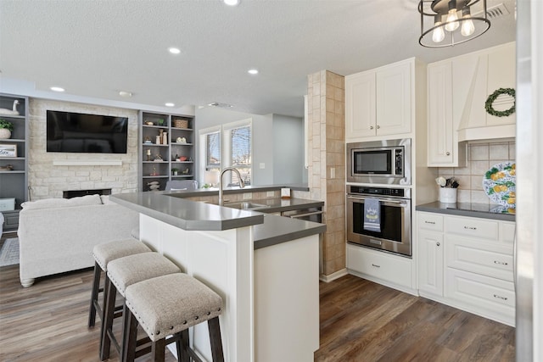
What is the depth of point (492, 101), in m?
2.506
